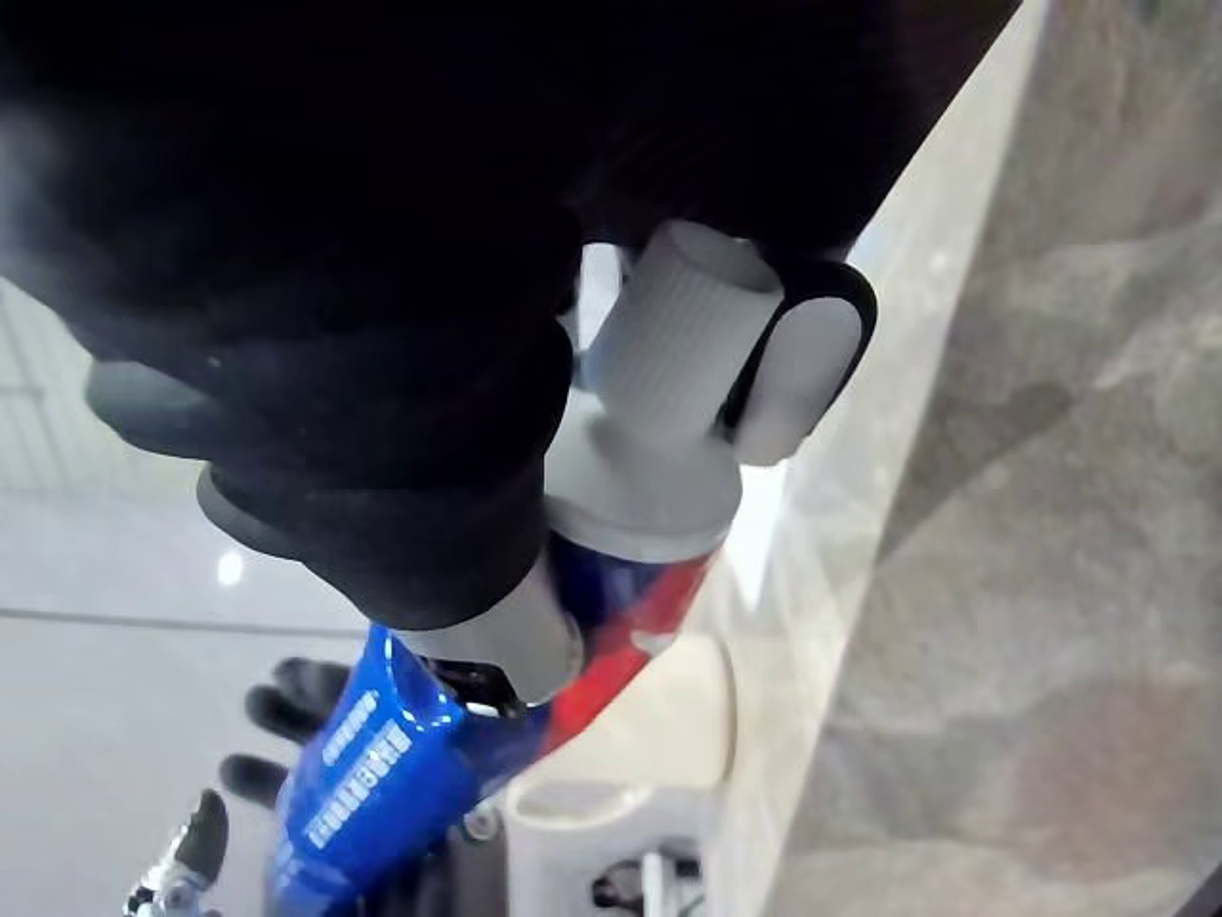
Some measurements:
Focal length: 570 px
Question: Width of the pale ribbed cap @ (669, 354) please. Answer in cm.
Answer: 2.1 cm

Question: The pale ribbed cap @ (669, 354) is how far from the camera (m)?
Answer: 0.084 m

